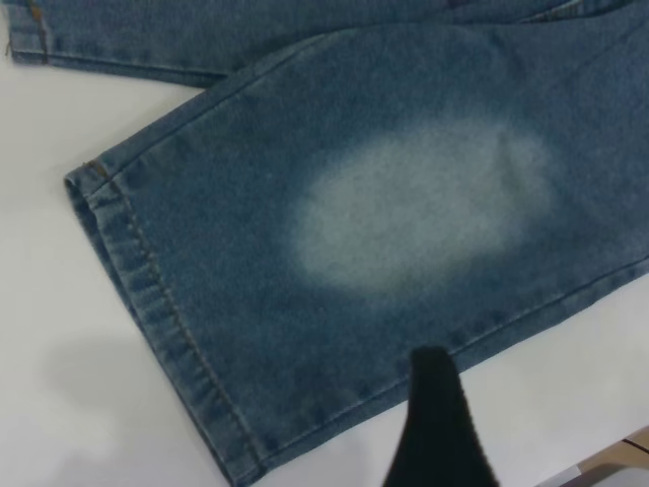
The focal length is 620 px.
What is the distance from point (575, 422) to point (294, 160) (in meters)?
0.205

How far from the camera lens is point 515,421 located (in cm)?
32.7

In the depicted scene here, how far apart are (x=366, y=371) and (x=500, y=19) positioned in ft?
0.594

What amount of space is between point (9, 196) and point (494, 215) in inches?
8.64

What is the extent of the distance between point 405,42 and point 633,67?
0.125m

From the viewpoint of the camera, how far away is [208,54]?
0.904ft

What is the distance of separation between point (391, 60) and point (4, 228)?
18.2 cm

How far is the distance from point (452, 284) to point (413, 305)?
0.90 inches

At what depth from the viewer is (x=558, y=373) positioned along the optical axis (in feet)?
1.090

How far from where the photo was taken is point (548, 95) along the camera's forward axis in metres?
0.308

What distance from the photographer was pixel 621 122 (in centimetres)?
32.1

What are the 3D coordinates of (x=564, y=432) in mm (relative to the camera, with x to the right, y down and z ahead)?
(124, 97, 334)

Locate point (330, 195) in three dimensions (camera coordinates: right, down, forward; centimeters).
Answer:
(-0.1, -2.5, 28.6)

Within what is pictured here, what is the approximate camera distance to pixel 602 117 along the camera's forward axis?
12.49 inches

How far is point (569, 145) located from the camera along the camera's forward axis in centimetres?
31.4

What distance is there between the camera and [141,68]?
27.2cm

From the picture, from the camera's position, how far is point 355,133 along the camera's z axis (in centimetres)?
28.5

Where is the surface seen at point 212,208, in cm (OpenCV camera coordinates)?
(-5.2, -1.8, 27.3)
